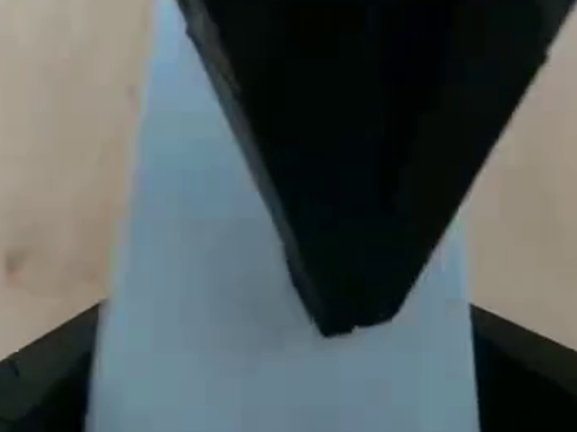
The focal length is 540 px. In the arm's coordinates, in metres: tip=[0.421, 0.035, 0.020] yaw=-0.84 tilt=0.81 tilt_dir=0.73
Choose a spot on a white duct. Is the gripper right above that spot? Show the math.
White duct: at (265, 426)
Where the gripper would land: (286, 323)
Offset right in the image ≈ -0.006 m
Offset up in the image ≈ -0.023 m
Image right, in the arm's axes = (cos(yaw), sin(yaw)) = (cos(-0.84), sin(-0.84)) = (0.667, -0.745)
Image up, in the arm's axes = (-sin(yaw), cos(yaw)) = (0.745, 0.667)
Move = offset right · image right + offset up · image up = -0.006 · (0.667, -0.745) + (-0.023) · (0.745, 0.667) = (-0.021, -0.011) m
Target = tip + move = (0.421, 0.035) + (-0.021, -0.011) = (0.400, 0.024) m
Length of the move = √((-0.021)² + (-0.011)²) = 0.024 m
Lined up (within 0.02 m)? 0.024 ≥ 0.02, so no
